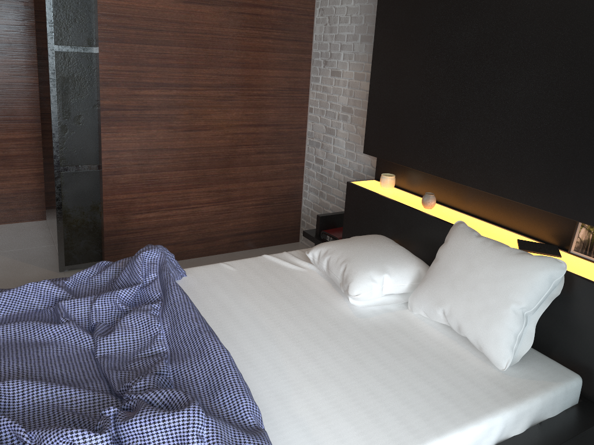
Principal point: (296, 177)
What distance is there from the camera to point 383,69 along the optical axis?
2.88m

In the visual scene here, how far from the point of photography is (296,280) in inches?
97.0

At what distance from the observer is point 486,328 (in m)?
1.87

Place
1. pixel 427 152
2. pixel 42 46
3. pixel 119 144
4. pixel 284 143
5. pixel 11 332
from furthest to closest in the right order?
pixel 42 46
pixel 284 143
pixel 119 144
pixel 427 152
pixel 11 332

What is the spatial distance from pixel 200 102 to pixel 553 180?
226cm

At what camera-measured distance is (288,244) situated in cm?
412

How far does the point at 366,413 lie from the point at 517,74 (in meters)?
1.48

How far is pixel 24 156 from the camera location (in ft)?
13.5

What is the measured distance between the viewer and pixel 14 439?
122cm

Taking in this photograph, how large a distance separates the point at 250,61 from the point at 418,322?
2.19 meters

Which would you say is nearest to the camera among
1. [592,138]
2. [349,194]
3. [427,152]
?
[592,138]

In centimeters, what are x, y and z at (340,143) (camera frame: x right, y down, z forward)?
(31, -23, 360)

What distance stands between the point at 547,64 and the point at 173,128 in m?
2.29

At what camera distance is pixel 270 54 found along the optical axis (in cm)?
366

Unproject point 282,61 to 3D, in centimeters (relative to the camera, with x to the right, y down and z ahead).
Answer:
(-10, -84, 372)

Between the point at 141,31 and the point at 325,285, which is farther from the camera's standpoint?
the point at 141,31

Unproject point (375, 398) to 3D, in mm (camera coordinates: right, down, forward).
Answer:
(253, 715, 1649)

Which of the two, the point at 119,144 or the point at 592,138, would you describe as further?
the point at 119,144

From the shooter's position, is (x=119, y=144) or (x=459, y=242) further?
(x=119, y=144)

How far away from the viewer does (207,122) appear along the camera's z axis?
3.53 metres

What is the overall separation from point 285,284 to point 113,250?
60.3 inches

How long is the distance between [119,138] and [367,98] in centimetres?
161

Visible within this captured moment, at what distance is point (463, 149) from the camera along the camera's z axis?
95.9 inches
